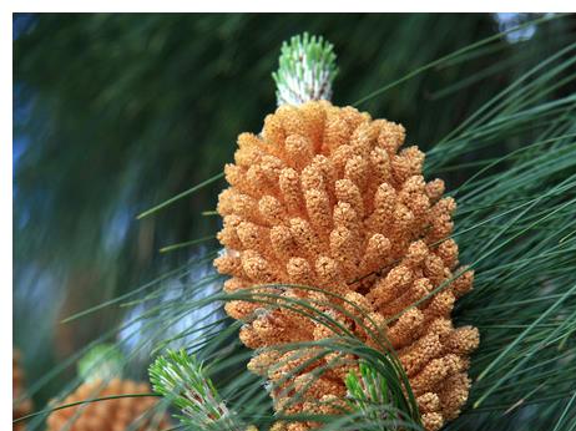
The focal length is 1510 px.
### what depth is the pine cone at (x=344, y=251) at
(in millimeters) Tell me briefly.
443 mm, roughly.

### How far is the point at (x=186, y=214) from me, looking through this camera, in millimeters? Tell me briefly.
It's about 644 mm away.

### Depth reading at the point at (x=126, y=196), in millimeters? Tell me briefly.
Depth: 623 mm.

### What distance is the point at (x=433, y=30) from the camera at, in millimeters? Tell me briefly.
It's about 612 mm away.

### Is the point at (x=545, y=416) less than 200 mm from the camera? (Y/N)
N

